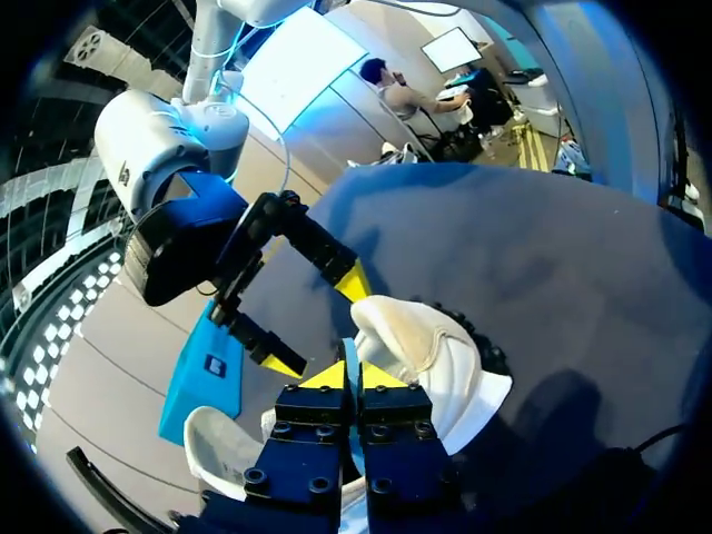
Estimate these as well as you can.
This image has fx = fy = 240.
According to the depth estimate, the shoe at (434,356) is 10.0 centimetres from the camera.
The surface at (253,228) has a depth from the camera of 14.1 centimetres.
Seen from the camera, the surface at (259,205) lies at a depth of 13.7 centimetres.
